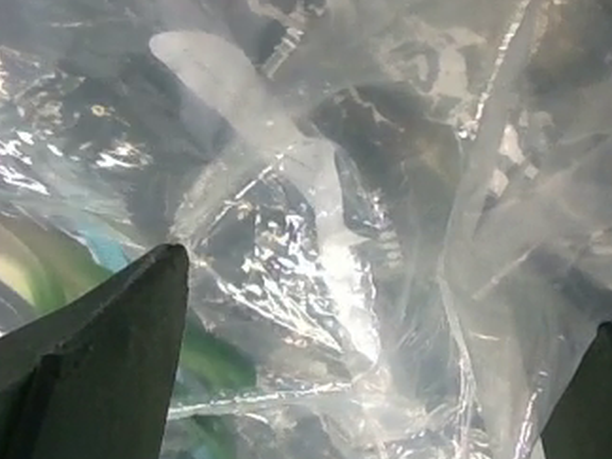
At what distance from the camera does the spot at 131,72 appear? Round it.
The distance from the camera to the spot at 131,72 is 19 cm.

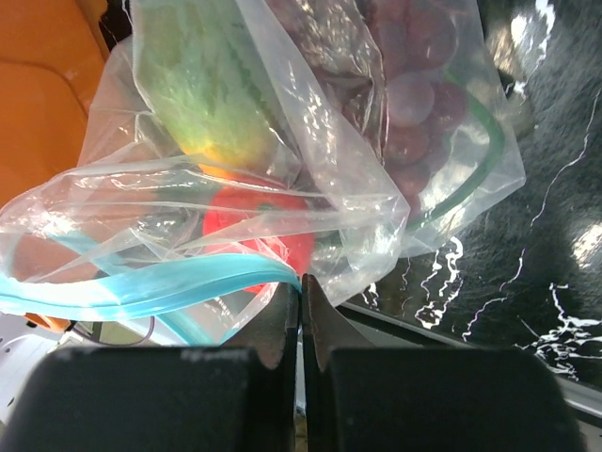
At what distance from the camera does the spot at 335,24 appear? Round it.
The distance from the camera to the spot at 335,24 is 19 cm.

